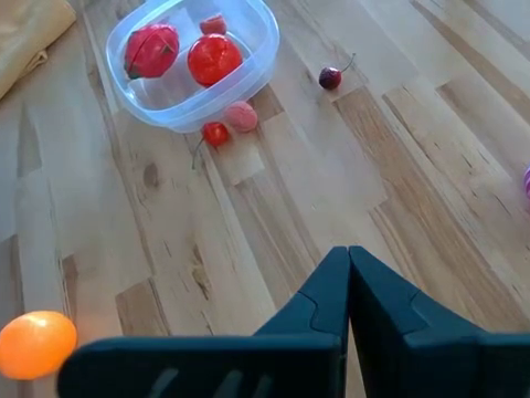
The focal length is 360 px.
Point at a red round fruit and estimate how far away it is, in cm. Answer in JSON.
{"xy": [213, 55], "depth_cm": 37.0}
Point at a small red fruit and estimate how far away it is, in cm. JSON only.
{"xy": [213, 25], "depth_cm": 42.4}
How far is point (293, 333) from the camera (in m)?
0.059
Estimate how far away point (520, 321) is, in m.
0.261
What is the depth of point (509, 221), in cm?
29.0
